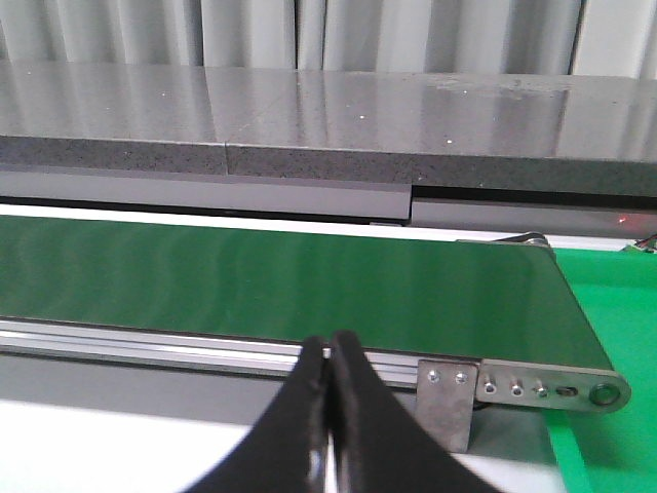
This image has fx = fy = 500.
<question>Let me know the depth of the point at (529, 344). Roughly is fine. Spell it out.</question>
<answer>twelve inches</answer>
<question>Let me know the depth of the point at (581, 265). Roughly is fine. Spell it out.</question>
<answer>nineteen inches</answer>
<question>Let me know the depth of the point at (632, 195). Roughly is fine. Spell it out.</question>
<answer>twenty-two inches</answer>
<question>Let me know the depth of the point at (145, 47). Roughly is fine. Spell it out.</question>
<answer>fifty inches</answer>
